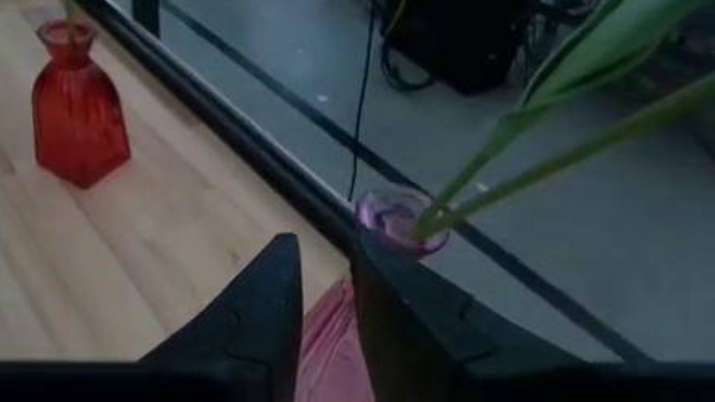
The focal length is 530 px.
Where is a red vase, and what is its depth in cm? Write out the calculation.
Position in the image: (76, 107)
Endpoints: (73, 32), (86, 187)
Size in pixels = sqrt((86 - 73)^2 + (187 - 32)^2) = 156 px
True size ≈ 10.9 cm
Distance = focal length * true size / size in pixels = 530 * 10.9 / 156 = 37.0 cm
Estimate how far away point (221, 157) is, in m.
0.434
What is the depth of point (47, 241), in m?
0.345
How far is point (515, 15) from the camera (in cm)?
206.5
